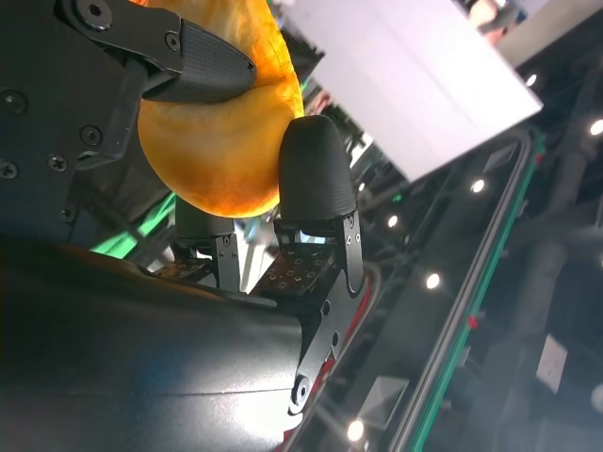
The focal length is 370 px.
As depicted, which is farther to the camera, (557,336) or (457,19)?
(557,336)

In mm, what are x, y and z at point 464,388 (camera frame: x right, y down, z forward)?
(1244, 1291, 2865)

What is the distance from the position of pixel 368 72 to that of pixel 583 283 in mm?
2282

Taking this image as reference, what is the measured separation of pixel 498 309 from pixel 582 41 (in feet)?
12.06

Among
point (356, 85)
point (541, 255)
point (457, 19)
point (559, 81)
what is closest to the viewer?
point (457, 19)

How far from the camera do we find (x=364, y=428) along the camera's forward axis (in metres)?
3.24

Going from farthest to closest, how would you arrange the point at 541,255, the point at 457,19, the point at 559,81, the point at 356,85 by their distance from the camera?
the point at 559,81, the point at 541,255, the point at 356,85, the point at 457,19

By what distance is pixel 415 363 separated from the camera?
130.34 inches

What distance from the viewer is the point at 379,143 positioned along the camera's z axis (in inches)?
109.52

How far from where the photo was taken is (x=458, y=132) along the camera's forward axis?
8.020 feet

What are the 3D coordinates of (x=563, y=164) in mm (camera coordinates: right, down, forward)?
(2701, -639, 3798)

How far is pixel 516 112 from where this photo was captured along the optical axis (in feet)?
7.19

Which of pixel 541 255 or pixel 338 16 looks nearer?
pixel 338 16

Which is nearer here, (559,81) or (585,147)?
(585,147)

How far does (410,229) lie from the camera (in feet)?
16.59

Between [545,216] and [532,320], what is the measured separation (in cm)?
117.7

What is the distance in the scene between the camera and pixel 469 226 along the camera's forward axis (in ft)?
13.73

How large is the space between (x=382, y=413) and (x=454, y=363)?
0.77m

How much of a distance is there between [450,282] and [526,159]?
1678 mm

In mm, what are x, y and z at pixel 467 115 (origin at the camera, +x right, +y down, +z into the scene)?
(1038, -708, 2341)

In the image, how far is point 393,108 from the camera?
8.329 ft

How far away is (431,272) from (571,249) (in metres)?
1.38

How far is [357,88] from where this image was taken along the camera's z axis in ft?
8.36
